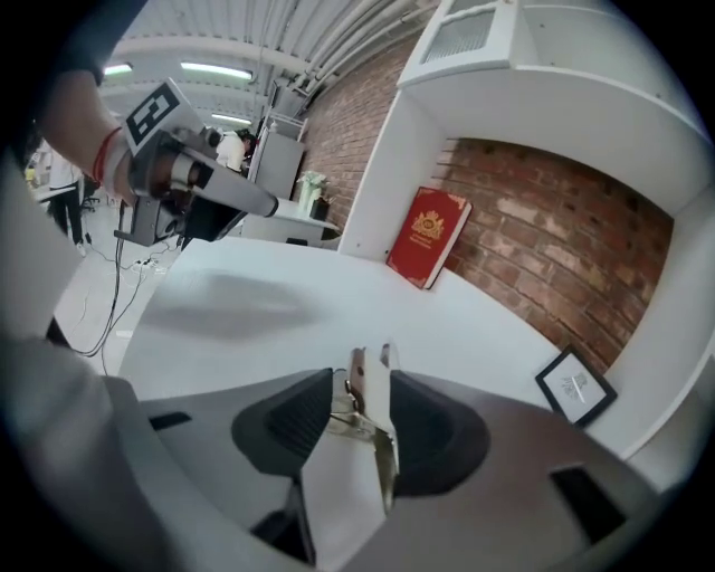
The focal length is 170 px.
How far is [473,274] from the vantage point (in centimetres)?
46.2

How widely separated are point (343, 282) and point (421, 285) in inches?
9.43

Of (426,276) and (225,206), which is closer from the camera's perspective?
(225,206)

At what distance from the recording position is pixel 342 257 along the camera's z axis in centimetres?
47.2

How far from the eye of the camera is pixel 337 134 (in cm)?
120.1

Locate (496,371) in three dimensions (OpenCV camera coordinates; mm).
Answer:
(253, 159, 238)

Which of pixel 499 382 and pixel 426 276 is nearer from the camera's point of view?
pixel 499 382

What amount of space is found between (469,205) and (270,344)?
502mm

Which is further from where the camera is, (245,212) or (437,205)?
(437,205)

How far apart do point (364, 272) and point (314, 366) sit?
0.307m

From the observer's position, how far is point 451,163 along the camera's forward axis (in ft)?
1.617

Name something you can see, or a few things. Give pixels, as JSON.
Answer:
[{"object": "small silver metal clip", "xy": [365, 408]}]

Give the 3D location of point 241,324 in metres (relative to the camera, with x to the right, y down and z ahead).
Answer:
(-0.126, 0.042, 0.156)

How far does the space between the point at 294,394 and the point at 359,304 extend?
0.713 ft

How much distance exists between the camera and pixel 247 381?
0.112 metres

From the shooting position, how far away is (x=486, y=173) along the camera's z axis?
40.4 centimetres

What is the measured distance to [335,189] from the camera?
116.9 centimetres

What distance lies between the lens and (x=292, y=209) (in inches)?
43.46
